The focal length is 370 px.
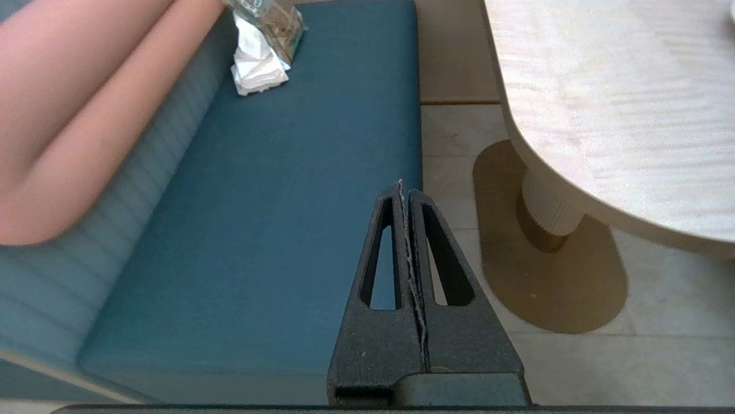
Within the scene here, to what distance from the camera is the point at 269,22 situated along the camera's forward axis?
97.5cm

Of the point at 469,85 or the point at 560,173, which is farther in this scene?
the point at 469,85

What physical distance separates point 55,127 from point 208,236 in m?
0.282

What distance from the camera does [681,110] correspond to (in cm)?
36.5

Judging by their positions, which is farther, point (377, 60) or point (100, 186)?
point (377, 60)

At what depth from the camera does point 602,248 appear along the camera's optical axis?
113.0cm

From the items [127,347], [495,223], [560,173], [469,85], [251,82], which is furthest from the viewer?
[469,85]

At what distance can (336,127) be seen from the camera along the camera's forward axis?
85.5 centimetres

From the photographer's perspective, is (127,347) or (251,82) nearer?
(127,347)

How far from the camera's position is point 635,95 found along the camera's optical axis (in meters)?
0.385

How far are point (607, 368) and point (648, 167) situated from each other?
83.6cm

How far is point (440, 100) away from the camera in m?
1.666

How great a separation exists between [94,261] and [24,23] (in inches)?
14.41

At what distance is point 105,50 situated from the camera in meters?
0.591

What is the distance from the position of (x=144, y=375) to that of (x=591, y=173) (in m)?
0.692

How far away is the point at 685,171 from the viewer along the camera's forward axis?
0.320 m

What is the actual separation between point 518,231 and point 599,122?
2.881ft

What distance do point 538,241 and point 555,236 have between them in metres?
0.065

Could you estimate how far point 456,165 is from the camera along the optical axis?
144.4 cm

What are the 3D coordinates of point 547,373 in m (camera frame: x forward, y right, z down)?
(0.946, 0.452, 0.415)

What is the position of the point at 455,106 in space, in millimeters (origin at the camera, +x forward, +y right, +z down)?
(1653, 377, -458)

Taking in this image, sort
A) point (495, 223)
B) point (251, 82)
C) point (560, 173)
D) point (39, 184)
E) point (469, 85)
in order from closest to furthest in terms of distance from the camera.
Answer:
point (560, 173), point (39, 184), point (251, 82), point (495, 223), point (469, 85)

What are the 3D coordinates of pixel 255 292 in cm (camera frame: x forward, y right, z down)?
(62.3, -19.0, 13.7)
